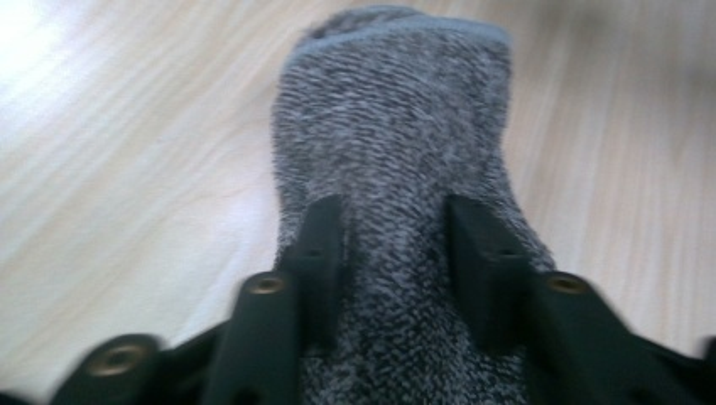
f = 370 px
Of the spot at pixel (444,134) and the spot at pixel (544,235), the more remote from the camera is the spot at pixel (544,235).
Looking through the camera, the sock at (397,125) is about 10.0 cm away.
As for the spot at pixel (122,80) and the spot at pixel (429,269), the farther away is the spot at pixel (122,80).
From the lens, the spot at pixel (65,304) is about 11.6 cm away.
The range from the camera to the spot at pixel (667,301) is 15.2 cm.
From the lens, the spot at pixel (590,314) is about 6.1 cm away.
The spot at pixel (122,80) and the sock at (397,125) are 12.4 cm apart.
